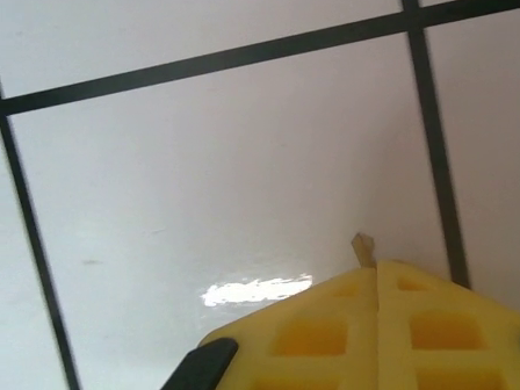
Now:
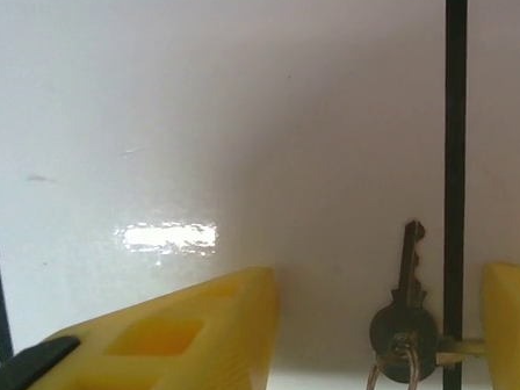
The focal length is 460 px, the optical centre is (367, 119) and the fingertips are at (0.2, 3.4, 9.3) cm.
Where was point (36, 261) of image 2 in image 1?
[99, 335]
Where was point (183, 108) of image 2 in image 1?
[197, 186]
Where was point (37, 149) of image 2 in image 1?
[86, 237]
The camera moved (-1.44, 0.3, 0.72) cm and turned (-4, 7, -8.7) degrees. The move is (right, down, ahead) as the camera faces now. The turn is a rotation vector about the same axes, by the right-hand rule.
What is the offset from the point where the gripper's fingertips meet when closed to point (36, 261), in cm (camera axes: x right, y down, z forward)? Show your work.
In image 1: (99, 335)
Lens distortion: small
With the camera's turn undone = (99, 335) rotated by (4, -7, 8.7) degrees = (-3, 265)
Disparity in x = -3 - 36 = -39 px
Pixels from centre = -3 - 367 = -370 px
Depth = (focal length * move right - pixels from centre * move ahead) / disparity = (460 * (-1.44) - (-370) * 0.72) / (-39) = (-662.4 - (-266.4)) / (-39) = -396 / (-39) = 10.2 cm
Right of the camera = (x - centre x) * depth / focal length = (36 - 367) * 10.2 / 460 = -7.3 cm
Down from the camera = (y - centre y) * depth / focal length = (261 - 119) * 10.2 / 460 = 3.1 cm
From the fingertips = (right, down, depth) - fingertips = (-7.3, 3.1, 10.2) - (0.2, 3.4, 9.3) = (-7.5, -0.3, 0.9) cm
Between the fingers? no
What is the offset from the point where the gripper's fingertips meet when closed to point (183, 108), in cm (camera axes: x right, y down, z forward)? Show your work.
In image 1: (197, 186)
Lens distortion: small
With the camera's turn undone = (197, 186) rotated by (4, -7, 8.7) degrees = (125, 124)
Disparity in x = 125 - 183 = -58 px
Pixels from centre = 125 - 367 = -242 px
Depth = (focal length * move right - pixels from centre * move ahead) / disparity = (460 * (-1.44) - (-242) * 0.72) / (-58) = (-662.4 - (-174.24)) / (-58) = -488.16 / (-58) = 8.4 cm
Right of the camera = (x - centre x) * depth / focal length = (183 - 367) * 8.4 / 460 = -3.4 cm
Down from the camera = (y - centre y) * depth / focal length = (108 - 119) * 8.4 / 460 = -0.2 cm
From the fingertips = (right, down, depth) - fingertips = (-3.4, -0.2, 8.4) - (0.2, 3.4, 9.3) = (-3.6, -3.6, -0.9) cm
Between the fingers? no
